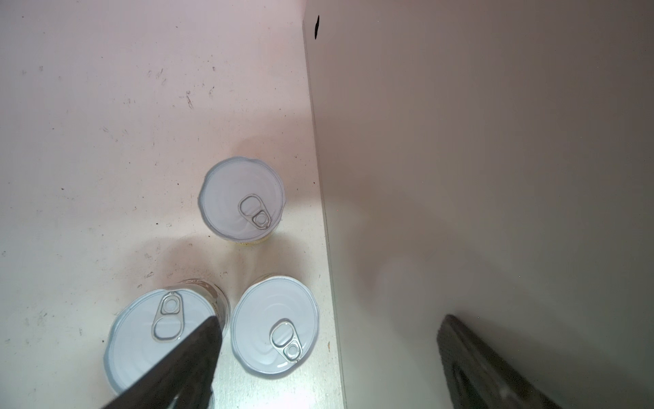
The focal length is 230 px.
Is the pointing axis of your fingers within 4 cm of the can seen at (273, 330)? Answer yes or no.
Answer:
no
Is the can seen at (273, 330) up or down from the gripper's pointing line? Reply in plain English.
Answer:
In the gripper frame, the vertical direction toward the can seen at (273, 330) is down.
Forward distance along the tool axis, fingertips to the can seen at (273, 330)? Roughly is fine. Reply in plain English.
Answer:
Moving straight along its axis, the tool tip reaches the level of the can seen at (273, 330) after 6 cm.
